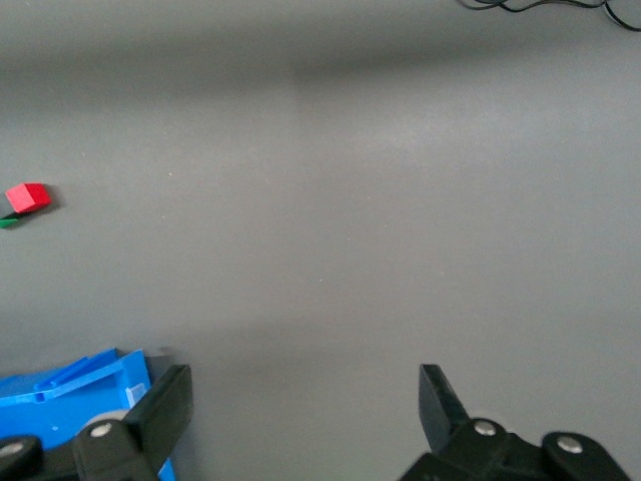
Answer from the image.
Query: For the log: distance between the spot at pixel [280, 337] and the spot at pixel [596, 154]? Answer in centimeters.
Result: 54.8
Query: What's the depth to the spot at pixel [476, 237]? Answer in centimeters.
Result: 58.6
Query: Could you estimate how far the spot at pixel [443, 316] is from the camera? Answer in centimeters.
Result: 60.1
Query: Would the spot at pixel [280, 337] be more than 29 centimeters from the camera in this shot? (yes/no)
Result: yes
